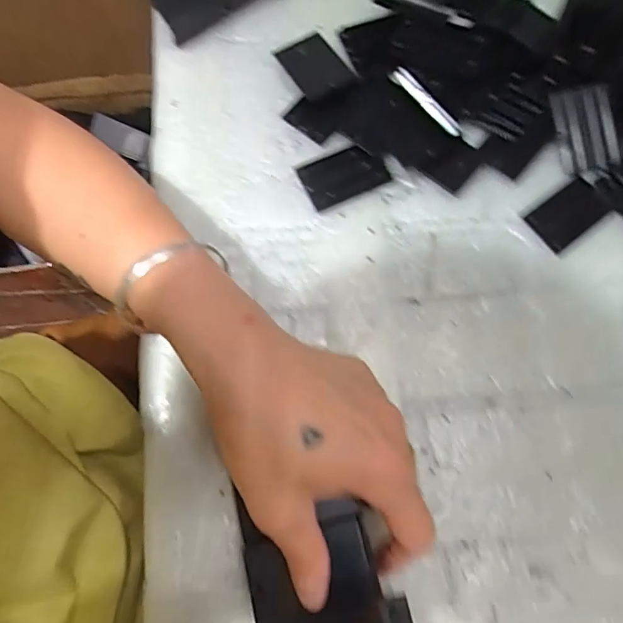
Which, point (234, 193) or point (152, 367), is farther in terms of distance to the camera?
point (234, 193)

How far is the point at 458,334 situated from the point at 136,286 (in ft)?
0.599

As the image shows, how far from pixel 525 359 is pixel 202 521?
0.671 feet

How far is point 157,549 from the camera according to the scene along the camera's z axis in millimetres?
246

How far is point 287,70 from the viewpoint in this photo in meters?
0.321

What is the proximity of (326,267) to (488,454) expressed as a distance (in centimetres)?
14.3

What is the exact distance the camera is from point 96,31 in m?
0.850

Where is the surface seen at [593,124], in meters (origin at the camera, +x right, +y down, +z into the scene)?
(0.186, -0.123, 0.311)

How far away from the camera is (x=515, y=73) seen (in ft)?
1.036

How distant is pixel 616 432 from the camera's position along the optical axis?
0.270 meters

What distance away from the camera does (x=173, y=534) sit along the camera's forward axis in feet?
0.809

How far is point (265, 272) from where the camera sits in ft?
0.944

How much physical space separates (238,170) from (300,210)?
48 mm

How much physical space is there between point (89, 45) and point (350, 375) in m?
0.962

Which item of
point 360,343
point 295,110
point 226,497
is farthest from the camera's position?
point 295,110

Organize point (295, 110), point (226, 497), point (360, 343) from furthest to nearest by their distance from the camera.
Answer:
point (295, 110), point (360, 343), point (226, 497)

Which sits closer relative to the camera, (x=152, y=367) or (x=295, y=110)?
(x=152, y=367)

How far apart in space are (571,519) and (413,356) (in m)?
0.121

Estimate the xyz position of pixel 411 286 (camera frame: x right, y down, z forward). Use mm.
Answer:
(61, -16, 289)

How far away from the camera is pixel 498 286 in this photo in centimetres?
29.1

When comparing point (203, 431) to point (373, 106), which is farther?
point (373, 106)

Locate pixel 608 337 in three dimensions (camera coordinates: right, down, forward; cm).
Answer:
(18.0, 1.6, 28.7)

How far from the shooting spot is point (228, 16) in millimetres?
335
